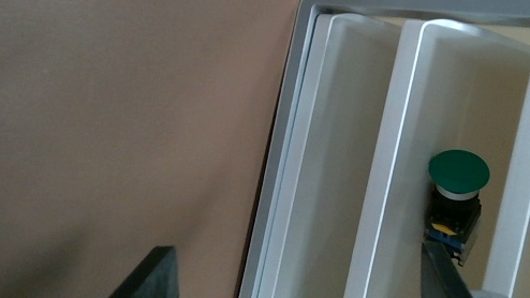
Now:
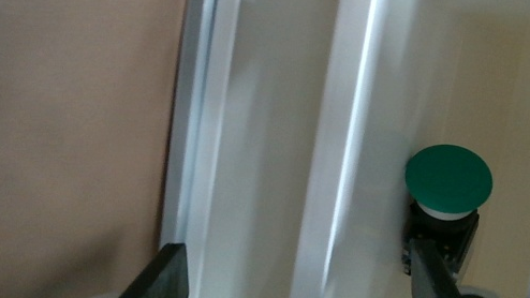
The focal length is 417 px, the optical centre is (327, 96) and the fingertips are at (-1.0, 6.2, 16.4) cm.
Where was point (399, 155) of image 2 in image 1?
[425, 156]
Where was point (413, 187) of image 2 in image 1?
[434, 176]
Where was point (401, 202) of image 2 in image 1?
[426, 188]
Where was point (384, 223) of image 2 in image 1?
[414, 203]
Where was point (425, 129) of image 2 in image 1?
[444, 138]
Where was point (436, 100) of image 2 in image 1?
[451, 120]
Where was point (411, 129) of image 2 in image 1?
[433, 138]
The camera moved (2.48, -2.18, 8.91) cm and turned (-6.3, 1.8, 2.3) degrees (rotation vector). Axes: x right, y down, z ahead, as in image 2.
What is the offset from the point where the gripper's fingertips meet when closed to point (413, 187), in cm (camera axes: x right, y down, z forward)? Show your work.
In image 1: (434, 176)
Lens distortion: small
Without the rotation = (434, 176) rotated by (6.3, -1.8, -2.3) degrees = (421, 125)
Disparity in y = 125 - 187 = -62 px
Pixels from centre = 125 - 96 = 29 px
Depth = (focal length · move down - pixels from centre · move ahead) / disparity = (417 · (-2.18) - 29 · 8.91) / (-62) = (-909.06 - 258.39) / (-62) = -1167.45 / (-62) = 18.8 cm
Right of the camera = (x - centre x) · depth / focal length = (413 - 327) · 18.8 / 417 = 3.9 cm
Down from the camera = (y - centre y) · depth / focal length = (187 - 96) · 18.8 / 417 = 4.1 cm
Offset = (right, down, depth) - fingertips = (3.9, 4.1, 18.8) - (-1.0, 6.2, 16.4) = (4.9, -2.1, 2.4) cm
Between the fingers? no
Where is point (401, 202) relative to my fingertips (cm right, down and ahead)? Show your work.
In image 1: (426, 188)
Lens distortion: small
Without the rotation = (426, 188) rotated by (6.3, -1.8, -2.3) degrees = (413, 137)
Disparity in y = 137 - 202 = -65 px
Pixels from centre = 137 - 96 = 41 px
Depth = (focal length · move down - pixels from centre · move ahead) / disparity = (417 · (-2.18) - 41 · 8.91) / (-65) = (-909.06 - 365.31) / (-65) = -1274.37 / (-65) = 19.6 cm
Right of the camera = (x - centre x) · depth / focal length = (401 - 327) · 19.6 / 417 = 3.5 cm
Down from the camera = (y - centre y) · depth / focal length = (202 - 96) · 19.6 / 417 = 5.0 cm
Offset = (right, down, depth) - fingertips = (3.5, 5.0, 19.6) - (-1.0, 6.2, 16.4) = (4.5, -1.2, 3.2) cm
Between the fingers? no
